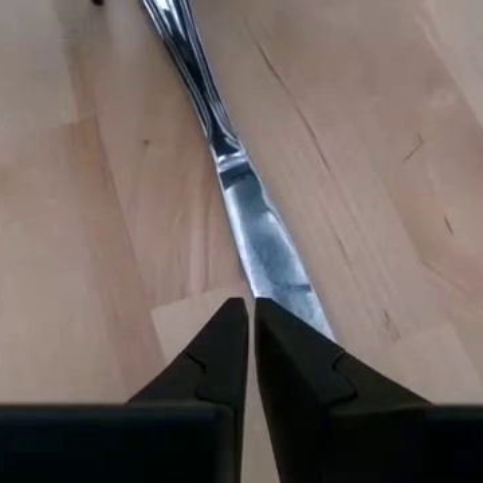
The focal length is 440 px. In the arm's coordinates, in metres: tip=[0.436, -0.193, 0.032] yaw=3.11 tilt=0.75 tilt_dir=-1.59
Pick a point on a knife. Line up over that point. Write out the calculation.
Knife: at (275, 270)
Going straight down, the gripper lands at: (245, 343)
Gap right in the image ≈ 0.010 m
Gap up in the image ≈ 0.023 m
Image right, in the arm's axes = (cos(yaw), sin(yaw)) = (cos(3.11), sin(3.11)) = (-1.000, 0.032)
Image up, in the arm's axes = (-sin(yaw), cos(yaw)) = (-0.032, -1.000)
Move = gap right * image right + gap up * image up = 0.010 * (-1.000, 0.032) + 0.023 * (-0.032, -1.000) = (-0.011, -0.023) m
Goal = tip + move = (0.436, -0.193) + (-0.011, -0.023) = (0.425, -0.216) m
Distance to move = sqrt((-0.011)^2 + (-0.023)^2) = 0.025 m
Lined up already (within 0.02 m)? 0.025 >= 0.02, so no
